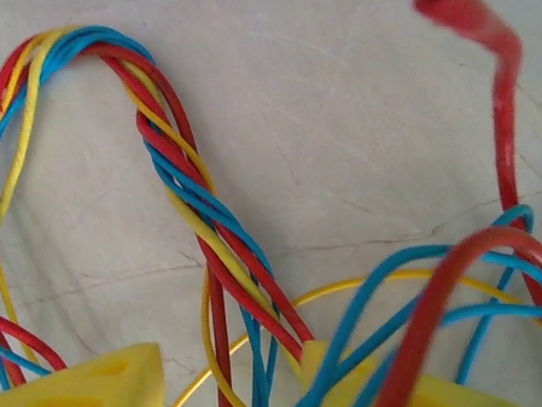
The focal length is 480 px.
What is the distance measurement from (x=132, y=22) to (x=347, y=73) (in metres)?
0.07

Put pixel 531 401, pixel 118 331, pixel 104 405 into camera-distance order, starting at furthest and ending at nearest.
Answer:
pixel 118 331
pixel 531 401
pixel 104 405

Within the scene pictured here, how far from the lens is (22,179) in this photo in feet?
0.47

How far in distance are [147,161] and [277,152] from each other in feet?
0.12

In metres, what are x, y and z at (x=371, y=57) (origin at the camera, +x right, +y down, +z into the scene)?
(0.025, -0.037, 0.120)

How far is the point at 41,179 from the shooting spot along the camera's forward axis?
14.1cm

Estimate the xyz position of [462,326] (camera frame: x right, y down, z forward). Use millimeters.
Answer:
(44, 28, 115)

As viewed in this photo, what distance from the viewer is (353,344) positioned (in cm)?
12.0

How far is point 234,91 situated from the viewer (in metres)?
0.13

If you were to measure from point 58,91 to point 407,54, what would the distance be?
3.98 inches

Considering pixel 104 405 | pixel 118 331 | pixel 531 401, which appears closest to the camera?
pixel 104 405

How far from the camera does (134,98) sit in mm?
125

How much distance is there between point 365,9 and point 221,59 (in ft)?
0.13

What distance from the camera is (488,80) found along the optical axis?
0.12m

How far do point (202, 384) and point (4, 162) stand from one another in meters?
0.09

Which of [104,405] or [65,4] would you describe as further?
[65,4]

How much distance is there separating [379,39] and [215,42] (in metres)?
0.04

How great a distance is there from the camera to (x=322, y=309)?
122mm

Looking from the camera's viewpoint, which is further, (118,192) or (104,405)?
(118,192)

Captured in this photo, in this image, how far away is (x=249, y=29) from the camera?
12.7 centimetres

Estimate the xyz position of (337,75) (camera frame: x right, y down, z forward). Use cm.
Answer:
(1.7, -3.3, 12.2)

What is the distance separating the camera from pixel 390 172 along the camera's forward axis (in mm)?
119

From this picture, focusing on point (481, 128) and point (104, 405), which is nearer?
point (104, 405)
